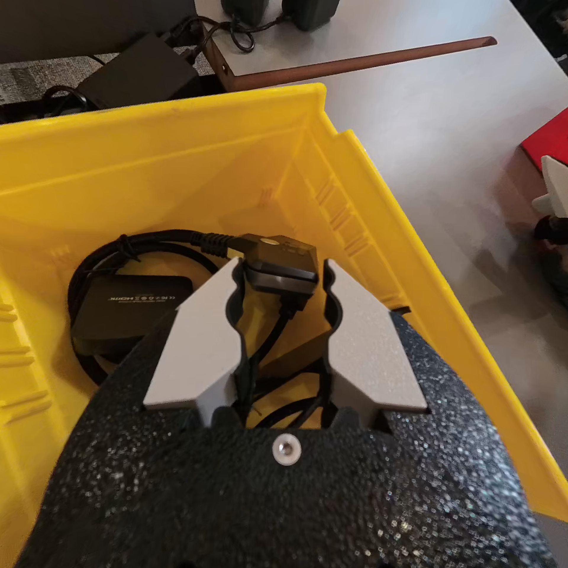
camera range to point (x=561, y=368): 28.5 cm
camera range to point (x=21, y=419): 9.9 cm
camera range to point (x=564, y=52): 131.0 cm
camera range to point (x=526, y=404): 25.8 cm
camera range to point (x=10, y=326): 11.5 cm
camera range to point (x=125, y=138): 11.6 cm
